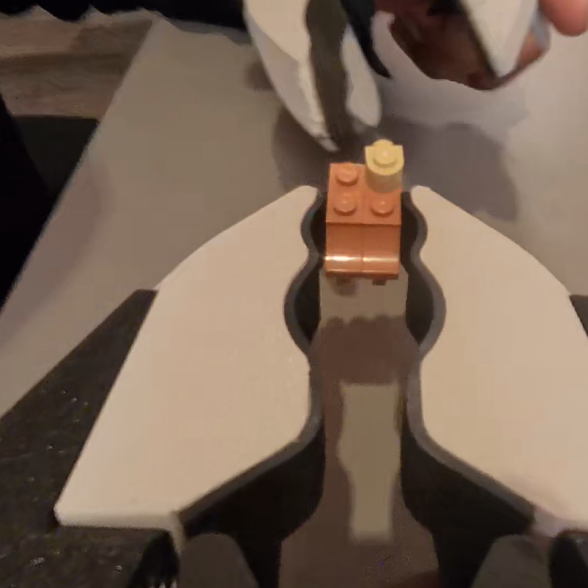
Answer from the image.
Input: From the viewpoint of this shot, is pixel (483, 345) under 2in away?
a. No
b. Yes
Output: a. No
Input: From the viewpoint of this shot, is pixel (181, 235) under 5in away?
a. Yes
b. No
Output: b. No
Input: From the viewpoint of this shot, is pixel (236, 295) under 1.5in away?
a. Yes
b. No
Output: b. No
Input: From the viewpoint of this shot, is pixel (489, 249) under 2in away?
a. Yes
b. No
Output: b. No
Input: From the viewpoint of this shot, is pixel (406, 263) under 3in away?
a. No
b. Yes
Output: a. No
